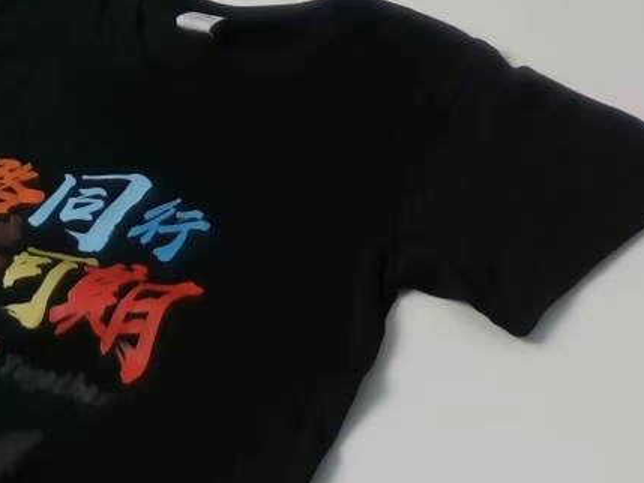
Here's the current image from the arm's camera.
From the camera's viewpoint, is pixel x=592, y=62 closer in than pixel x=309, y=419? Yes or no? no
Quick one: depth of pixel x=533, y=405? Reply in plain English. 41.3 cm, roughly.
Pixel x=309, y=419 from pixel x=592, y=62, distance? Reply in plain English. roughly 28.7 cm
